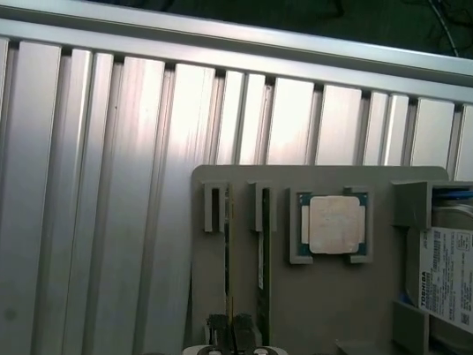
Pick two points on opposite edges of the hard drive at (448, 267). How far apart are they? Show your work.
True size ≈ 9.9 cm
Opposite edges: (448, 197), (448, 346)
Apparent size = 346 - 197 = 149 px
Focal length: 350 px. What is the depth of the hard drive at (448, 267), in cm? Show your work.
Depth = focal length * true size / apparent size = 350 * 9.9 / 149 = 23.3 cm
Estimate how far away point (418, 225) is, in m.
0.247
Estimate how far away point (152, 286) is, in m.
0.274
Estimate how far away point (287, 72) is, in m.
0.276
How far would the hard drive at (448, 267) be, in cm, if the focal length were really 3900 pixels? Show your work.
Depth = focal length * true size / apparent size = 3900 * 9.9 / 149 = 259.1 cm
